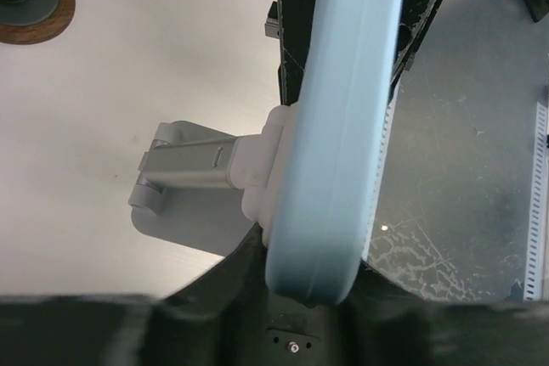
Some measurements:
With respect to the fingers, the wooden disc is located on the left.
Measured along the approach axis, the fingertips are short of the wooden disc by 21.0 cm.
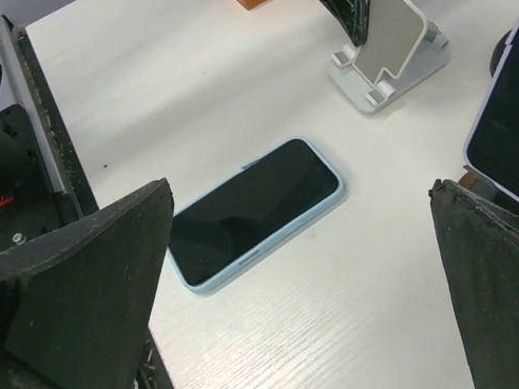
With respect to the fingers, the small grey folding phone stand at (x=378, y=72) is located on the right.
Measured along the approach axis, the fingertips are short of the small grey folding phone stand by 22.1 cm.
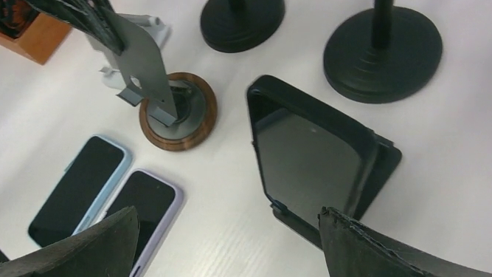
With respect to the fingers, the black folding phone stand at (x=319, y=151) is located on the right.
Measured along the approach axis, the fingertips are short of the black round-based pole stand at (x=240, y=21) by 31.6 cm.
